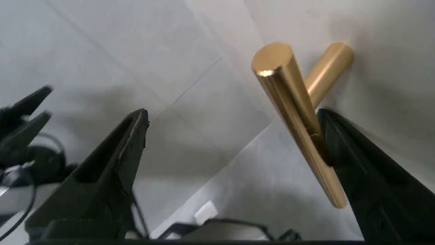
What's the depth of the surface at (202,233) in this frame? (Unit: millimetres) about 587mm
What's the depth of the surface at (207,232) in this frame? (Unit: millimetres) about 581mm
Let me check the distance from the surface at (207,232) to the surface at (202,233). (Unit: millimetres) about 16mm
